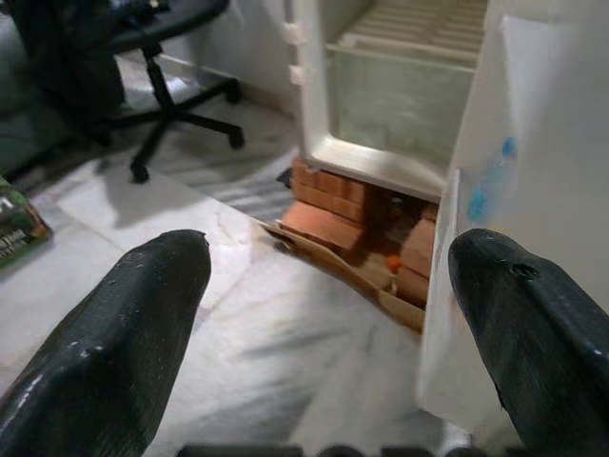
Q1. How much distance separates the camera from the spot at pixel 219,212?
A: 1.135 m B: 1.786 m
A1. A: 1.135 m

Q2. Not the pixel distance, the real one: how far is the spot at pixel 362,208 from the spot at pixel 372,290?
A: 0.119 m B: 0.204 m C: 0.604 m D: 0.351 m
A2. B: 0.204 m

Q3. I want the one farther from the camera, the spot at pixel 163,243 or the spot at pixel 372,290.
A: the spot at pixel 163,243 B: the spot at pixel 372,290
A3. B: the spot at pixel 372,290

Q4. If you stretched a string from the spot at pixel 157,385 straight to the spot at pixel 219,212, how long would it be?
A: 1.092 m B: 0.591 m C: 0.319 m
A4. A: 1.092 m

